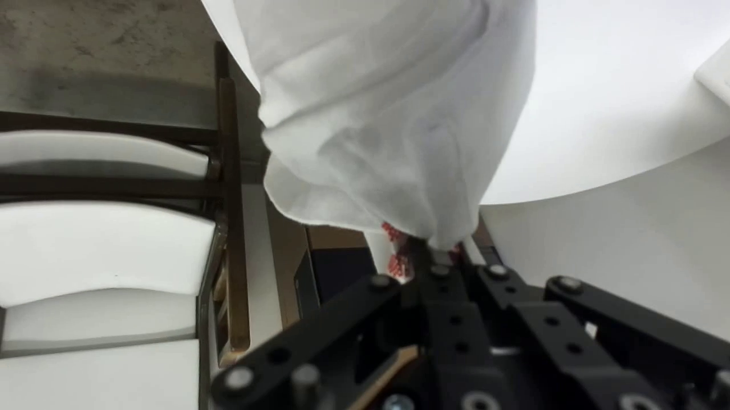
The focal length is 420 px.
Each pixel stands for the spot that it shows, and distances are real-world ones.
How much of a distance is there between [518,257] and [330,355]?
3.661ft

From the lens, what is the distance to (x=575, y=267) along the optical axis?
0.979 meters

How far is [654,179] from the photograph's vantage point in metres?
0.829

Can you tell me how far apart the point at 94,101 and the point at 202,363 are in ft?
2.533

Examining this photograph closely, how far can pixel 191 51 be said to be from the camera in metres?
1.091

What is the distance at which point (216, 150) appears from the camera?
3.031ft

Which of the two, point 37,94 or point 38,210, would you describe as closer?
point 38,210

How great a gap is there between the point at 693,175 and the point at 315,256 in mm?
770

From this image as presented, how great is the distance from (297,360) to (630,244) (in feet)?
3.161

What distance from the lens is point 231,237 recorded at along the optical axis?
32.89 inches

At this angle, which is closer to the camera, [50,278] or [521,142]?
[521,142]

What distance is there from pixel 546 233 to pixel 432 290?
1.027 metres

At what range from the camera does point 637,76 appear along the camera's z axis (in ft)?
1.508

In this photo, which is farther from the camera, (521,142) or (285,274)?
(285,274)

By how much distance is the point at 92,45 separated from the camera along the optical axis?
40.27 inches

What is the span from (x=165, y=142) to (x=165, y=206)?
5.11 inches

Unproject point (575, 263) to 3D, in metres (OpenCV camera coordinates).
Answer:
(0.489, 0.132, 0.979)

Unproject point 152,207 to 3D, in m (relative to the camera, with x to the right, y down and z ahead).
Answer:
(-0.412, 0.001, 0.808)

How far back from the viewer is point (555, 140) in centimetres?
53.2

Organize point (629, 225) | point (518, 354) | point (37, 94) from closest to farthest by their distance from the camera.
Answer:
point (518, 354) → point (629, 225) → point (37, 94)

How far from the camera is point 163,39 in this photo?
3.443 feet

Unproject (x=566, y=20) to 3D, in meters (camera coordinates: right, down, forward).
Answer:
(0.178, -0.167, 0.373)

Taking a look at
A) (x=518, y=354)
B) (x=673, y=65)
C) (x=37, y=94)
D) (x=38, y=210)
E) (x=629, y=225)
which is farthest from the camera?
(x=37, y=94)
